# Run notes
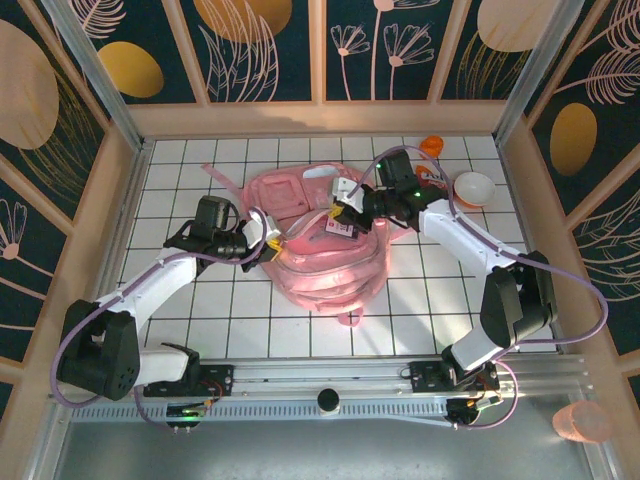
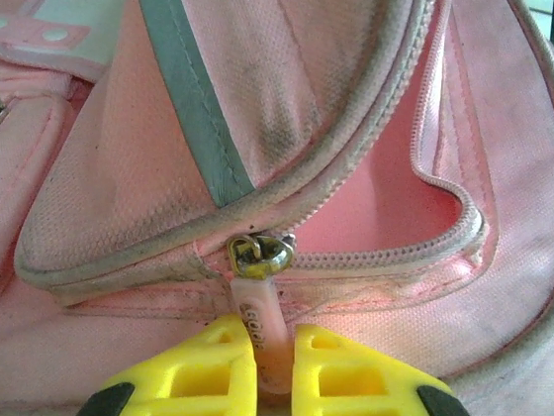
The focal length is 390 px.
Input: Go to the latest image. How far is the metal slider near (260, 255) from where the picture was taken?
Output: 81 millimeters
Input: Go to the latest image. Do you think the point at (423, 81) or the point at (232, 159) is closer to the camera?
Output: the point at (232, 159)
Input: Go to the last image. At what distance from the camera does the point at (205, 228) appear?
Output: 84 millimeters
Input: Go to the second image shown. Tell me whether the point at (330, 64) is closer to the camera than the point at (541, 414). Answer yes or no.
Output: yes
